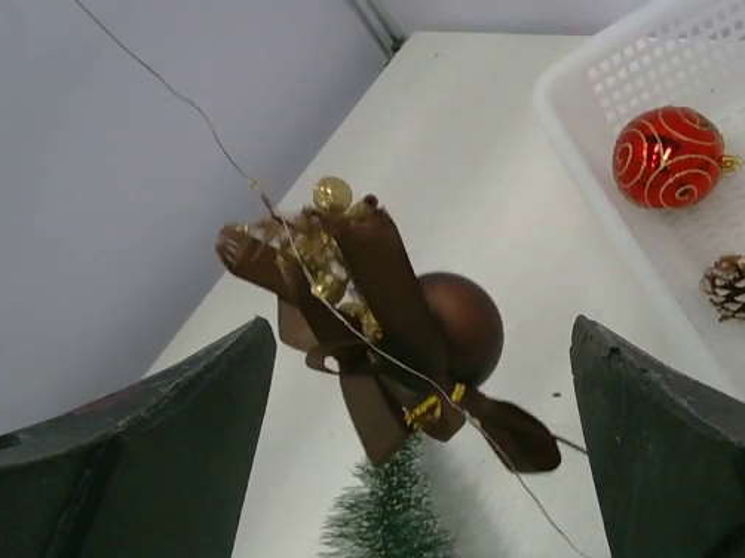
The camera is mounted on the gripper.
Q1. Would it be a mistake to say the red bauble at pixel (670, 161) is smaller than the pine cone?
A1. Yes

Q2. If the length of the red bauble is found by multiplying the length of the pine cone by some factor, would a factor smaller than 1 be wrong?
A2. Yes

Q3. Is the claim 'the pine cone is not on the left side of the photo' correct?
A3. Yes

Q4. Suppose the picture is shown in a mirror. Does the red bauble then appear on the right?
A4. No

